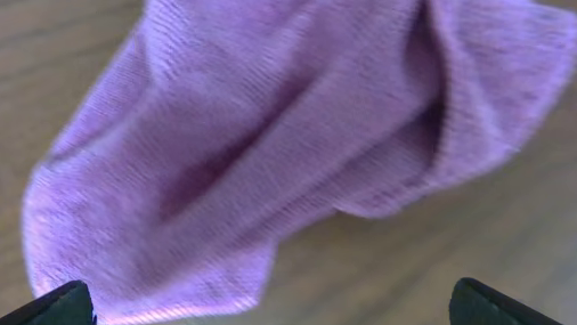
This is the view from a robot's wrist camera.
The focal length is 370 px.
measured depth of the cloth @ column 292, row 130 = 115 millimeters.
the point at column 298, row 1 or the point at column 327, row 274 in front = The point at column 298, row 1.
the point at column 371, row 208 distance from lens = 141 millimeters.
depth to the point at column 554, row 306 = 152 millimeters.
distance from camera to the point at column 279, row 227 = 128 millimeters.
sensor-to-point at column 268, row 303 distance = 150 millimeters.
